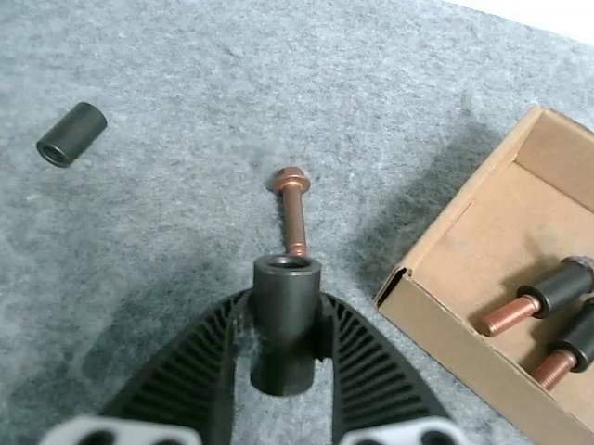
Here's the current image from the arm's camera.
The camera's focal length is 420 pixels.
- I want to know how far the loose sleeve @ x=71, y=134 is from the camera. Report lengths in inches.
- 8.2 inches
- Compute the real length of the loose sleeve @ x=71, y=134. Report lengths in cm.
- 3.7 centimetres
